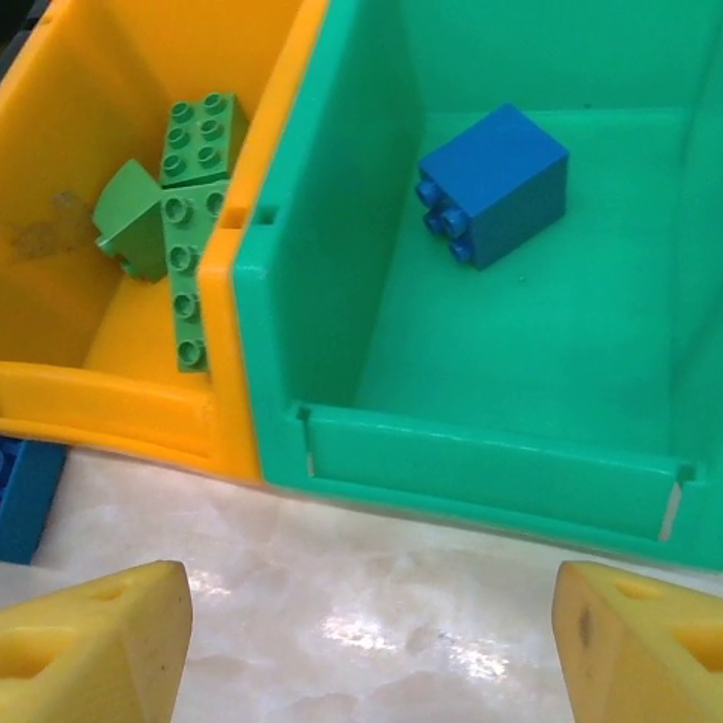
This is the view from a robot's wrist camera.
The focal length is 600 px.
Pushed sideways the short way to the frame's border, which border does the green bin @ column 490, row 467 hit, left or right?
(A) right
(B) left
A
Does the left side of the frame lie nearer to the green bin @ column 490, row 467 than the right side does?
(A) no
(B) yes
A
